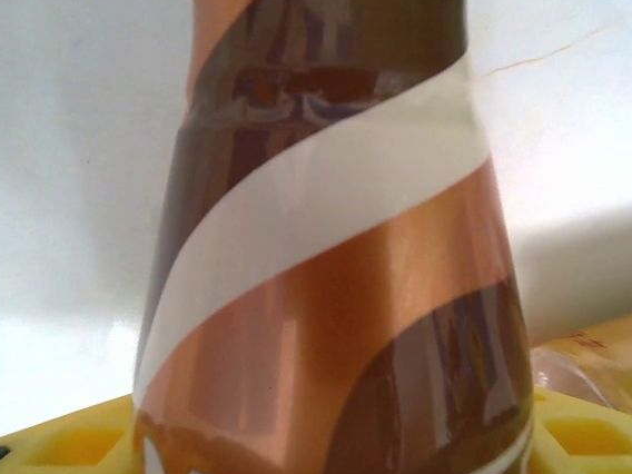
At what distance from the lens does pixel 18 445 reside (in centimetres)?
6.5

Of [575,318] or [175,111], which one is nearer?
[175,111]

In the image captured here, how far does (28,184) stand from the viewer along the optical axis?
112 millimetres

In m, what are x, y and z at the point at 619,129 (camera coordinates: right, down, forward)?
(0.094, -0.033, 0.131)

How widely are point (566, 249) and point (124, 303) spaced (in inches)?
5.39

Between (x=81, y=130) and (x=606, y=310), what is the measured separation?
17.2 centimetres

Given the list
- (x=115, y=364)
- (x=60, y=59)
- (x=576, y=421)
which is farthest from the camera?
(x=115, y=364)

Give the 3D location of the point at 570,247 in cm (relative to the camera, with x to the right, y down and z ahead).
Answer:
(8.3, 0.3, 13.9)

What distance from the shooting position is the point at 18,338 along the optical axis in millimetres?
121

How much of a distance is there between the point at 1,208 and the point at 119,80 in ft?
0.145

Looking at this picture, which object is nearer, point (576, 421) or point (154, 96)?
point (576, 421)

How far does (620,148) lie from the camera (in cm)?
13.3

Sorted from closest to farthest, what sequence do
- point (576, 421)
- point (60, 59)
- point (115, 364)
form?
point (576, 421)
point (60, 59)
point (115, 364)

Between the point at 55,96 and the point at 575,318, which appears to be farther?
the point at 575,318

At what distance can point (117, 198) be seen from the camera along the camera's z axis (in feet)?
0.379

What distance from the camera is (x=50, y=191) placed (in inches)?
4.44

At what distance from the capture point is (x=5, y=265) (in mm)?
116

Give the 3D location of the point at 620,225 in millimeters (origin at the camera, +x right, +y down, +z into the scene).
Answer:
(101, -4, 140)

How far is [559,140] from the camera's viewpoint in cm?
12.9

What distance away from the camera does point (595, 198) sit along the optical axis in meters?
0.136

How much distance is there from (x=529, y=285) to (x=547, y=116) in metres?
0.053

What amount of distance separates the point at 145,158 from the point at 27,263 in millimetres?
42

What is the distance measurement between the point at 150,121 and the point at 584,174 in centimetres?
12.8
